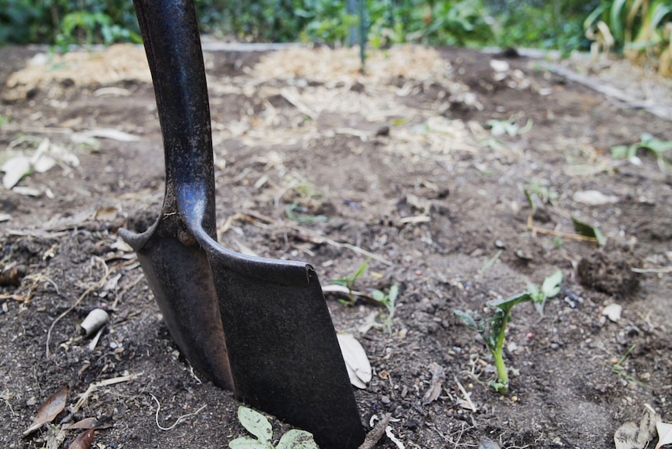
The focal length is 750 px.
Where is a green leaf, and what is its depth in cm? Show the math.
Position in the image: (511, 301)
Edge pixels: (488, 304), (532, 296)
Size in the image = sqrt((532 - 488)^2 + (304 - 296)^2) = 45 px
True size ≈ 3.9 cm
Distance = focal length * true size / size in the image = 750 * 3.9 / 45 = 65.0 cm
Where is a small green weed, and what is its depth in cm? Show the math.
Position in the image: (501, 321)
Edge pixels: (490, 385), (560, 271)
Size in the image = sqrt((560 - 490)^2 + (385 - 271)^2) = 134 px
True size ≈ 12.5 cm
Distance = focal length * true size / size in the image = 750 * 12.5 / 134 = 70.0 cm
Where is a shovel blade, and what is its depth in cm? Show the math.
Position in the image: (185, 299)
Edge pixels: (152, 227), (231, 390)
Size in the image = sqrt((231 - 152)^2 + (390 - 227)^2) = 181 px
True size ≈ 16.2 cm
Distance = focal length * true size / size in the image = 750 * 16.2 / 181 = 67.1 cm
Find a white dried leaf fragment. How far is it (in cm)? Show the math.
Position in the image: (355, 360)
Edge pixels: (344, 333), (366, 387)
Size in the image = sqrt((366 - 344)^2 + (387 - 333)^2) = 58 px
True size ≈ 5.5 cm
Distance = focal length * true size / size in the image = 750 * 5.5 / 58 = 71.1 cm
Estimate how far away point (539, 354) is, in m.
0.770
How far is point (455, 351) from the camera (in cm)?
76.2
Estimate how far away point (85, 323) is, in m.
0.733
